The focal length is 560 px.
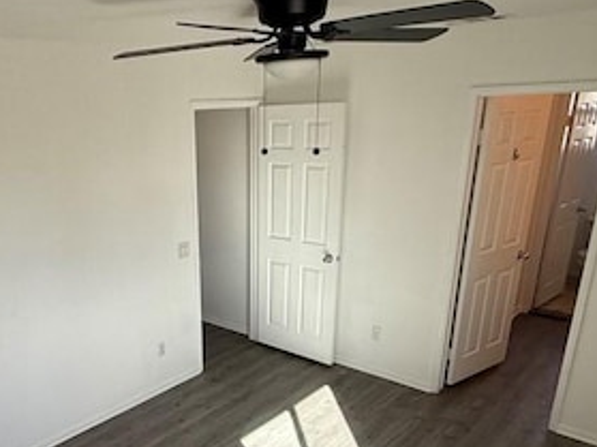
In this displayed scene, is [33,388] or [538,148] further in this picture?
[538,148]

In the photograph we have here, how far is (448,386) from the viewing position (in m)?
4.39

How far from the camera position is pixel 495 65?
383 centimetres

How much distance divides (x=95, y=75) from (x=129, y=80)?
25cm

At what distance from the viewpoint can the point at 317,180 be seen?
450cm

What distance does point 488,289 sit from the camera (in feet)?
14.8

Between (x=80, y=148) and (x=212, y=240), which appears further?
(x=212, y=240)

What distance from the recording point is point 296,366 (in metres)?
4.69

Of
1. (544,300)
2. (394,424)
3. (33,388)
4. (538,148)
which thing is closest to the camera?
(33,388)

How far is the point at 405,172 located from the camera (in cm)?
422

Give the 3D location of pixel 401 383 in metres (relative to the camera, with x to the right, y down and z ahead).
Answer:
(0.76, 1.28, 4.44)

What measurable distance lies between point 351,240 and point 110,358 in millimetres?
2055

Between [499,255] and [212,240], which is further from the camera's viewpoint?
[212,240]

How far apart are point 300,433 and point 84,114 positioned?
2480 mm

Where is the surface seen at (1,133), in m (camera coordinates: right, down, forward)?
(-1.61, -0.48, 2.86)

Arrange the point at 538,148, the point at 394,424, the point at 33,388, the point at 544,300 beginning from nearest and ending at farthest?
the point at 33,388
the point at 394,424
the point at 538,148
the point at 544,300

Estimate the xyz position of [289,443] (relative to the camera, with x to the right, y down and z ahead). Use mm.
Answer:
(-66, 1462, 3553)

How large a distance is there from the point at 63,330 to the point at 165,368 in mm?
1050

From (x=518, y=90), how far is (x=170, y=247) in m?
2.36

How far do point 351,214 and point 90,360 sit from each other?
2.23 metres

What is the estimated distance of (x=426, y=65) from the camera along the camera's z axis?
4038mm

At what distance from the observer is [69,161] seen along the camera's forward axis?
10.6 feet

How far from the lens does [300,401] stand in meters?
4.12
